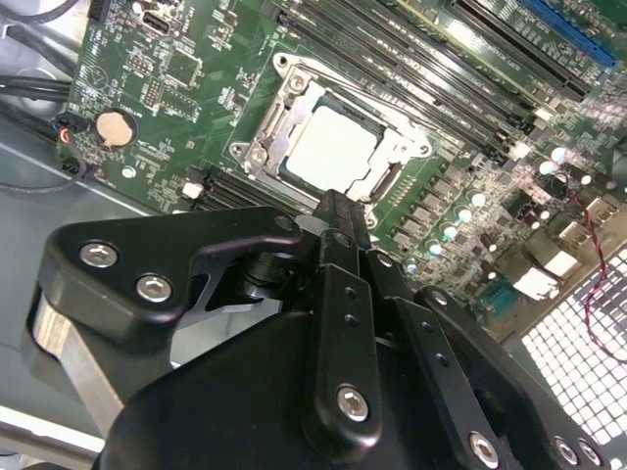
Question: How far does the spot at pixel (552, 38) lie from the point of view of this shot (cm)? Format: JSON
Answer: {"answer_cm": 20.0}

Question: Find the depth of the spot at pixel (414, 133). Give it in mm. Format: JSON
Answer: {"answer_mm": 224}

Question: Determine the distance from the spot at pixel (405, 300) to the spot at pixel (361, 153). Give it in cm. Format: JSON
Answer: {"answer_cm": 13.7}

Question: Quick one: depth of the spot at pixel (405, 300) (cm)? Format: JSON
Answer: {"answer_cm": 10.1}

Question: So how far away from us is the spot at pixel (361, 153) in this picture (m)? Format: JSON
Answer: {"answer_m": 0.223}

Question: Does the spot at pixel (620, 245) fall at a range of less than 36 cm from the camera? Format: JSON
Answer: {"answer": true}

